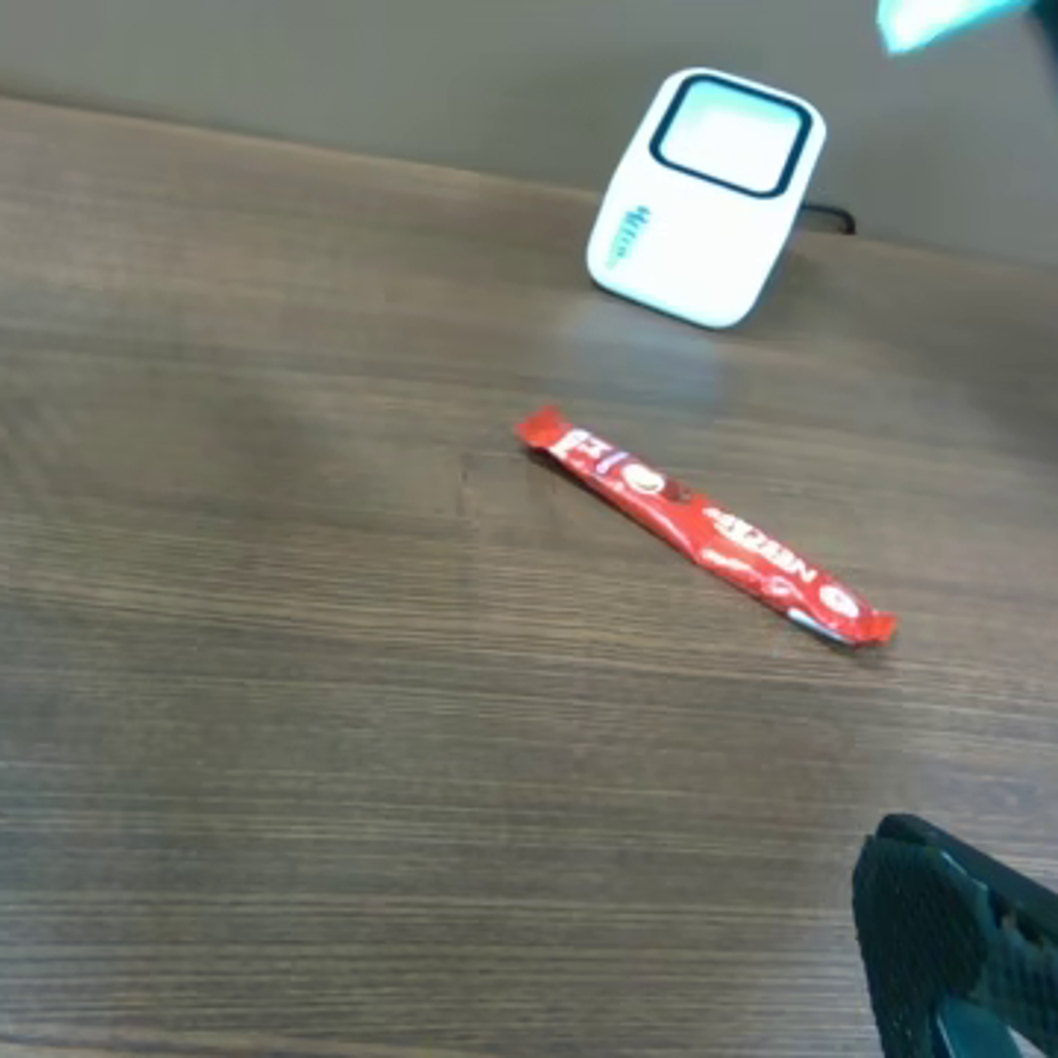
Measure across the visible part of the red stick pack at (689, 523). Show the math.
Physical size ≈ 15.6 cm
Endpoints: (524, 424), (884, 640)
Size in pixels = √((884 - 524)² + (640 - 424)²) = 420 px
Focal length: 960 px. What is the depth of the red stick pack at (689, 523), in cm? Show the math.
Depth = focal length × physical size / size in pixels = 960 × 15.6 / 420 = 35.7 cm
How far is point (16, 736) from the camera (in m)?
0.26
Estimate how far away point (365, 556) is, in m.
0.33
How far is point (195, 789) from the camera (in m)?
0.26
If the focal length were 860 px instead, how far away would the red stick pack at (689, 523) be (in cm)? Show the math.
Depth = focal length × physical size / size in pixels = 860 × 15.6 / 420 = 31.9 cm
